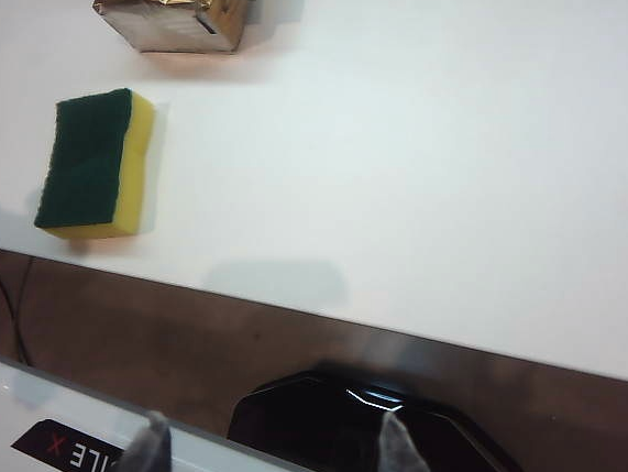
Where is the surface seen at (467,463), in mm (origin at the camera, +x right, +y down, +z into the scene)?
(257, 380, 841)

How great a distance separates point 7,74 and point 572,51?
0.483 metres

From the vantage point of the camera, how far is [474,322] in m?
0.262

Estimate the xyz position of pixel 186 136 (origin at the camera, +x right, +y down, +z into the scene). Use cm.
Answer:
(-9.5, -7.3, 37.2)

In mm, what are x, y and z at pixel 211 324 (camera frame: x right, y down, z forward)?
(-251, 216, 1240)

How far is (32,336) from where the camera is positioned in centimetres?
147.2

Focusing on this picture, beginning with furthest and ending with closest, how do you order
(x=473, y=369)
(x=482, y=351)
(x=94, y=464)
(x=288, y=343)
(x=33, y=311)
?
(x=33, y=311) > (x=288, y=343) > (x=473, y=369) > (x=94, y=464) > (x=482, y=351)

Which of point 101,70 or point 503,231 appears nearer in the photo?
point 503,231

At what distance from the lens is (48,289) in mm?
1489

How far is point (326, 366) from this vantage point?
1095 mm

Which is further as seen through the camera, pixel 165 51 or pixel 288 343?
pixel 288 343

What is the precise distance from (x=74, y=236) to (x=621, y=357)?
35.5 cm

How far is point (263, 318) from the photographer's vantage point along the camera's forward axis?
118.6 cm

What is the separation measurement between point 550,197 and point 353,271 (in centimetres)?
11.4

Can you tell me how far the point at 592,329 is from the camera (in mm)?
240

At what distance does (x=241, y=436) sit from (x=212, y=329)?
0.334 meters

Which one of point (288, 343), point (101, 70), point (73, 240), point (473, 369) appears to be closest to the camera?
point (73, 240)

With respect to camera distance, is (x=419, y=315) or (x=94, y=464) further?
(x=94, y=464)

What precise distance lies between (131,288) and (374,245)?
3.943 feet

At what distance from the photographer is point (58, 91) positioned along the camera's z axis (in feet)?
1.452

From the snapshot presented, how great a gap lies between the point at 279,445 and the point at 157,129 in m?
0.704

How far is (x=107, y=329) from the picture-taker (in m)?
1.367

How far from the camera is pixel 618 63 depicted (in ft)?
0.865
